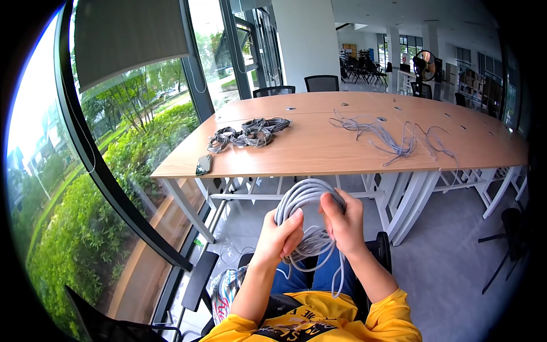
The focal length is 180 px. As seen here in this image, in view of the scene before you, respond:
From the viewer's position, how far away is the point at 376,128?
728 mm

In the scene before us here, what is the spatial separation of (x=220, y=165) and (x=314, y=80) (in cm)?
199.6

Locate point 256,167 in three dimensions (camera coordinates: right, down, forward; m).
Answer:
(-0.068, -0.014, 0.671)

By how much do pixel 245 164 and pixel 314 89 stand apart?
1.918 m

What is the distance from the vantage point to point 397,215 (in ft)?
2.767

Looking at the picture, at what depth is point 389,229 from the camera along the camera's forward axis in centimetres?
90.1

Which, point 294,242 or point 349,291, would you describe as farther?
point 349,291

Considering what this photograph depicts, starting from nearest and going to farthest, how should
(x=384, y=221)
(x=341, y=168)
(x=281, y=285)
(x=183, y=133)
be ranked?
(x=281, y=285)
(x=341, y=168)
(x=384, y=221)
(x=183, y=133)

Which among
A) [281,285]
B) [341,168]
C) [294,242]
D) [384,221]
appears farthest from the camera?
[384,221]

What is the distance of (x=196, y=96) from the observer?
1380 millimetres

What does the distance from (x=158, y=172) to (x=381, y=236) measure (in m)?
1.043

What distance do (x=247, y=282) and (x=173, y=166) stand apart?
2.449ft

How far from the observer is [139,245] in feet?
3.155

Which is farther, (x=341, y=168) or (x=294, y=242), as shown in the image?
(x=341, y=168)

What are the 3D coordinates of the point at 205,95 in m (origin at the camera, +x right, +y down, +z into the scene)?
(-0.608, -0.676, 1.380)

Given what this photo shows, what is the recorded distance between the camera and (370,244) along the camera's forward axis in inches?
19.75

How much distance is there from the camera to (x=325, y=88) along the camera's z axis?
2.142 m

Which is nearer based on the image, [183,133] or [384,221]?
[384,221]

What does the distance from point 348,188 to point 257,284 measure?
6.448 ft

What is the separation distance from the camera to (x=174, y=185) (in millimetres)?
904

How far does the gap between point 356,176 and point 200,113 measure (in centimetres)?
181.0

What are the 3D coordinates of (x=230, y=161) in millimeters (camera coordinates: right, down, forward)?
(-191, -43, 749)

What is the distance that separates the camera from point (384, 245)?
45.7 cm
